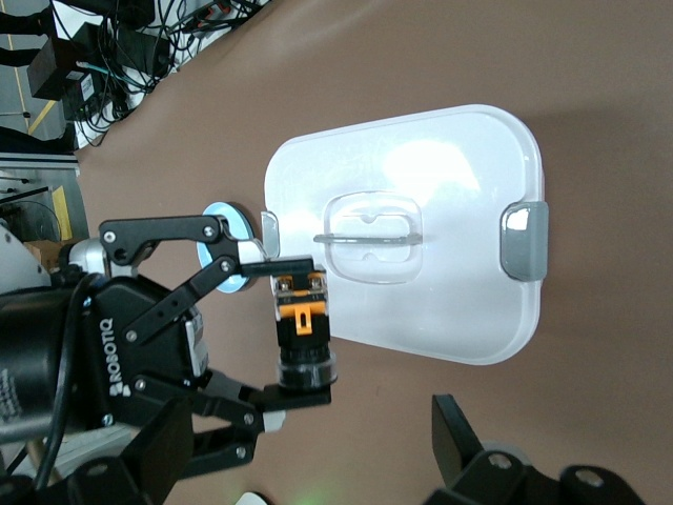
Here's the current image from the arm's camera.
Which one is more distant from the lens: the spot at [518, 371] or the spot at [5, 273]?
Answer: The spot at [518, 371] lies farther out.
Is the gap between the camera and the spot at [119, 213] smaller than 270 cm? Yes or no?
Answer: yes
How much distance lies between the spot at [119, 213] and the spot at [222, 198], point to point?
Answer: Approximately 47.7 cm.
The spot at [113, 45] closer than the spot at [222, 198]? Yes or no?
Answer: no
